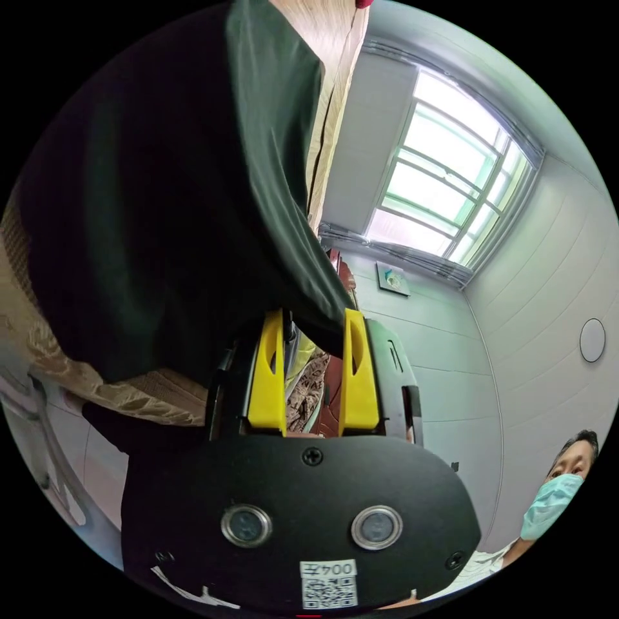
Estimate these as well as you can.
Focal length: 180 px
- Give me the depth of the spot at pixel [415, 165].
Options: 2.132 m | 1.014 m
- 2.132 m
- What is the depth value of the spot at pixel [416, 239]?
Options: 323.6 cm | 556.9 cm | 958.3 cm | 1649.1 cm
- 323.6 cm
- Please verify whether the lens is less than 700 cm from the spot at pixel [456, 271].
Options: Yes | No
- Yes
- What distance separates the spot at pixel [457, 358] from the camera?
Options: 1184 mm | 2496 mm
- 2496 mm
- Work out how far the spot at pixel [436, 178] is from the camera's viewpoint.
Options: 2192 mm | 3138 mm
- 2192 mm
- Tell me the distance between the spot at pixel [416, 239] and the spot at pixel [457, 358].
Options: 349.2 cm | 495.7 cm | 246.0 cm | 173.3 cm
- 246.0 cm
